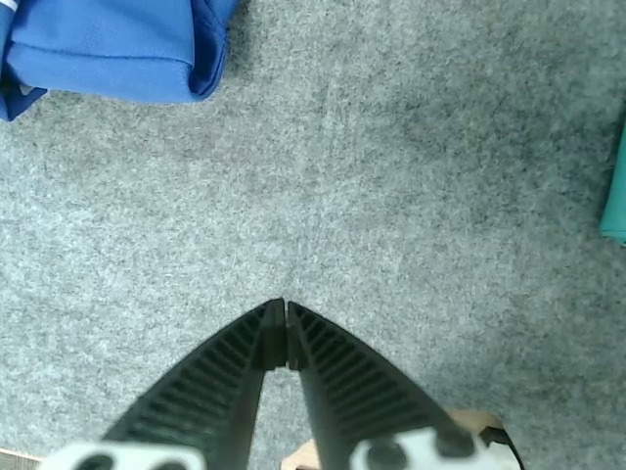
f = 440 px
the spot at pixel 38,149/the spot at pixel 114,84 closer to camera: The spot at pixel 114,84.
depth of the spot at pixel 470,268: 8.9 inches.
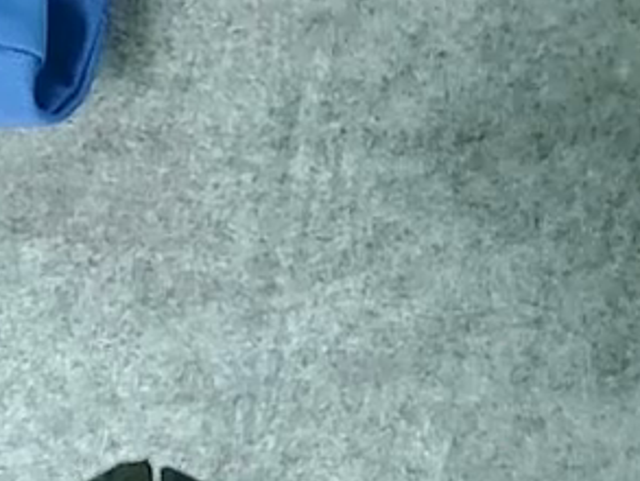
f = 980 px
depth of the spot at pixel 149,243: 9.7 inches.
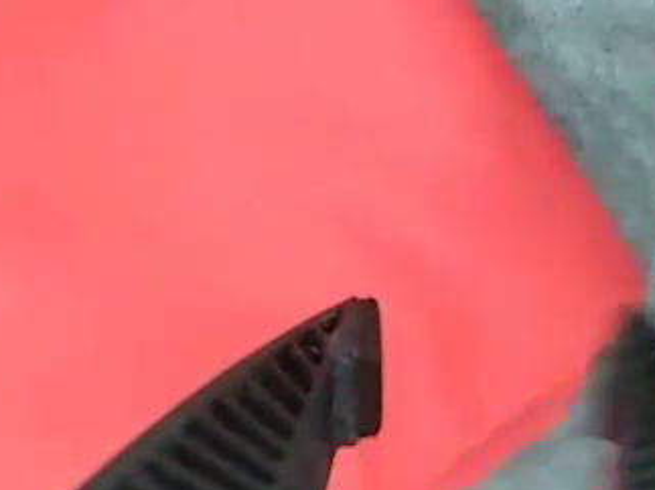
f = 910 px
depth of the spot at pixel 161,369: 8.2 inches.
